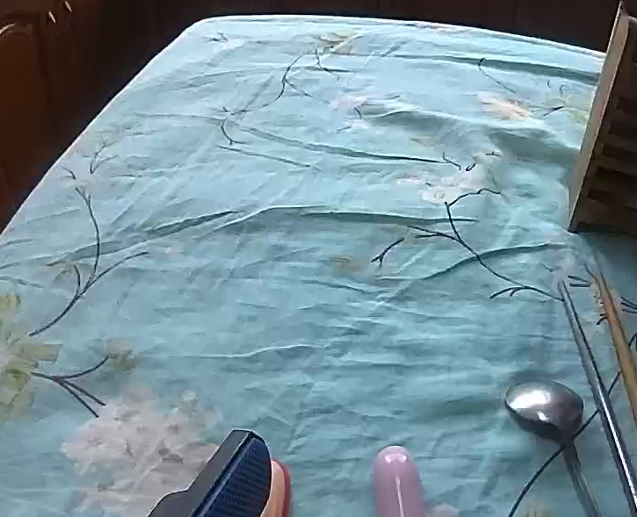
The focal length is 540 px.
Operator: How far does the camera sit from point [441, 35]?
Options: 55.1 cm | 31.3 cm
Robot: 55.1 cm
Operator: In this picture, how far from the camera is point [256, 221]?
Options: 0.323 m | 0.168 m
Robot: 0.323 m
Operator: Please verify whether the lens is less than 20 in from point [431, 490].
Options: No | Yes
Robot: Yes
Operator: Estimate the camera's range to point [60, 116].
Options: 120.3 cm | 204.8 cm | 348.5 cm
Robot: 120.3 cm
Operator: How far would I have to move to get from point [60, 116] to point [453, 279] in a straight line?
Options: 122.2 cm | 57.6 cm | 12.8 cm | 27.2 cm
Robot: 122.2 cm
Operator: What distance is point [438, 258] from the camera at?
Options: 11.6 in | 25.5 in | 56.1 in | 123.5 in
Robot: 11.6 in
